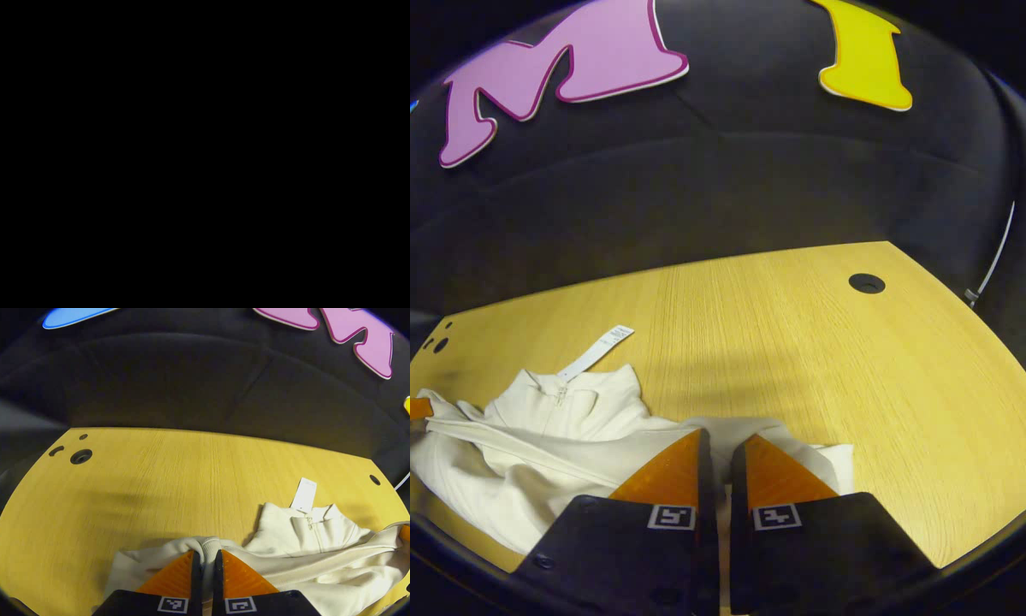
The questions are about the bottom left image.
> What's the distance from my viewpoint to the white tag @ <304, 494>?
From where the picture was taken, the white tag @ <304, 494> is about 28.2 centimeters away.
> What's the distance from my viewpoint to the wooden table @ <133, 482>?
From where the picture was taken, the wooden table @ <133, 482> is about 26.7 centimeters away.
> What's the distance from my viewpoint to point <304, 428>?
From where the picture was taken, point <304, 428> is about 36.5 centimeters away.
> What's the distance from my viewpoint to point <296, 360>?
From where the picture was taken, point <296, 360> is about 22.1 centimeters away.
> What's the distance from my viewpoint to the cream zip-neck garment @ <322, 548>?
From where the picture was taken, the cream zip-neck garment @ <322, 548> is about 18.3 centimeters away.
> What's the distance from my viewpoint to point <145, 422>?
From where the picture was taken, point <145, 422> is about 37.6 centimeters away.
